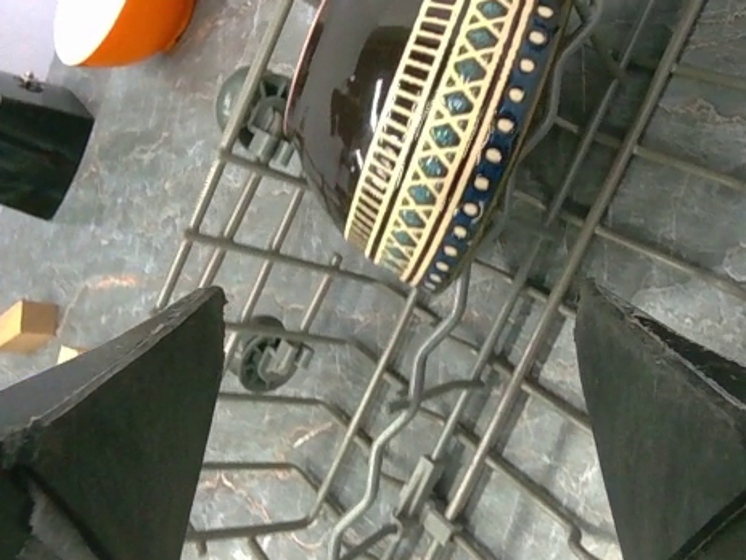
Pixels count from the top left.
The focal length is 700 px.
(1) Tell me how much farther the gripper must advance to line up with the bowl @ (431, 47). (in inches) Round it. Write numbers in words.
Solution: two inches
